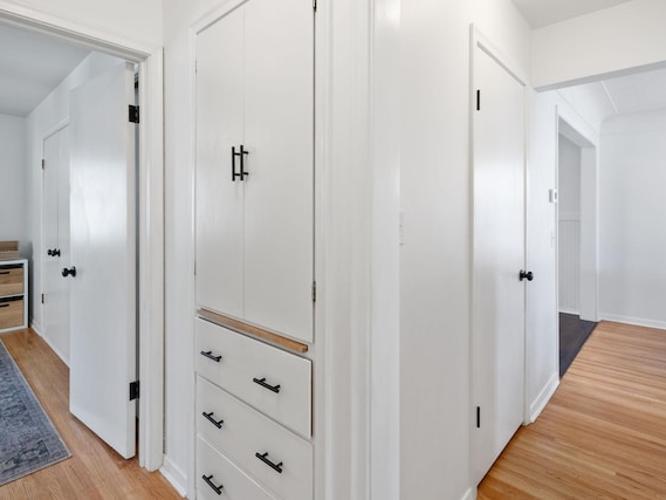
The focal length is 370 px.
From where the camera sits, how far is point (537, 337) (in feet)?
8.40

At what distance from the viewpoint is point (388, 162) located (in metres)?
1.04

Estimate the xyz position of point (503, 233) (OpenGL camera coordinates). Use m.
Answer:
(0.89, 0.09, -1.99)

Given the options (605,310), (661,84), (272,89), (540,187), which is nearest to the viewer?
(272,89)

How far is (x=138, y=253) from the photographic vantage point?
2007 millimetres

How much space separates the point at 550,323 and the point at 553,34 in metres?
1.94

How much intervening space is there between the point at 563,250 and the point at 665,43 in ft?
12.5

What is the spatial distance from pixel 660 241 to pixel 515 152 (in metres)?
3.76

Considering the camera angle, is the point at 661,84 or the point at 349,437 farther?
the point at 661,84

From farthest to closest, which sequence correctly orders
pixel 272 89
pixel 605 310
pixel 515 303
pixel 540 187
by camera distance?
pixel 605 310
pixel 540 187
pixel 515 303
pixel 272 89

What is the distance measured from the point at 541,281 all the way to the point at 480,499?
147 centimetres

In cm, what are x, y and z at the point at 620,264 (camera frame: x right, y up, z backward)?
(364, -18, -484)

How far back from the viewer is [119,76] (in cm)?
191

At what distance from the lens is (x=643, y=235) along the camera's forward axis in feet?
15.3

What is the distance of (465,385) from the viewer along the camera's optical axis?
1649mm

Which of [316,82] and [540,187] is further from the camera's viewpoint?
[540,187]

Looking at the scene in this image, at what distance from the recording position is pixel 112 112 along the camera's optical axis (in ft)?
6.44

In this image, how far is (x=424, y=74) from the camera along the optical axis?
134 centimetres

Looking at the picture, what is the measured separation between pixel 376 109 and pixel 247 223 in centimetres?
63

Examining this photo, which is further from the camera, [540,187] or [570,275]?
[570,275]

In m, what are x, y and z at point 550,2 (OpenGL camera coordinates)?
(1.17, 1.34, -2.05)

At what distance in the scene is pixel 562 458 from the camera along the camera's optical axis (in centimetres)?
209

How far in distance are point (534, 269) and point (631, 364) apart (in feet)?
6.39
